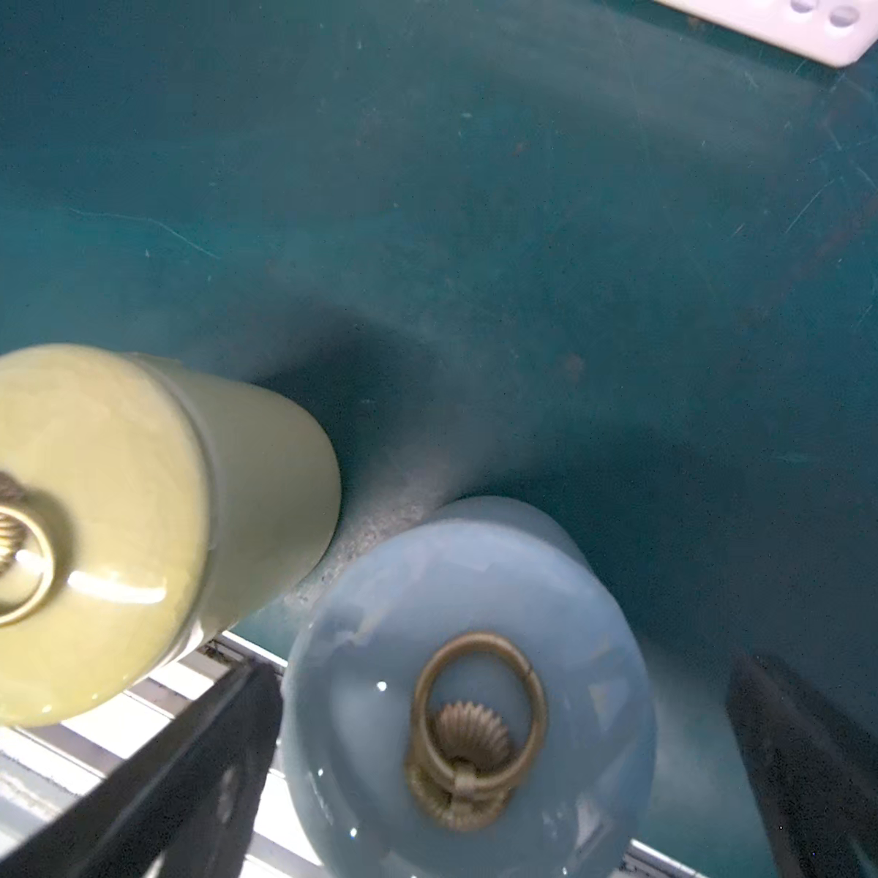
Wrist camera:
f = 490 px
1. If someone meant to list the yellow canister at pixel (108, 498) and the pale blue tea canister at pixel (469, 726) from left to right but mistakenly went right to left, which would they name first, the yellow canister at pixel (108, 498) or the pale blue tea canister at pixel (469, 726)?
the pale blue tea canister
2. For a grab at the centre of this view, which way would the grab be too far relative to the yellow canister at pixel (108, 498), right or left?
right
